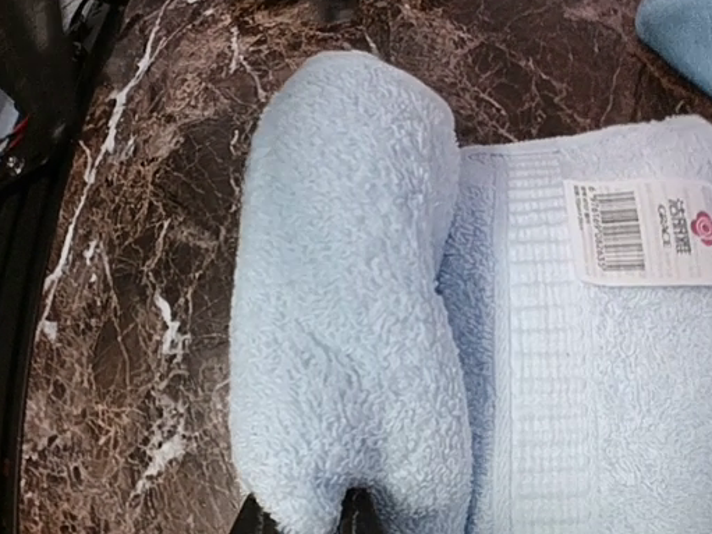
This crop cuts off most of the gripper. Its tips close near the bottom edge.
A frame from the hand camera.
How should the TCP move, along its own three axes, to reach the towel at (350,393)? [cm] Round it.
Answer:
1 cm to the right, 3 cm up, 1 cm forward
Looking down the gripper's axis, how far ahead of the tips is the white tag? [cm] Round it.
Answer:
~4 cm
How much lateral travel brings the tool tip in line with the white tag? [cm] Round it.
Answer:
9 cm to the right
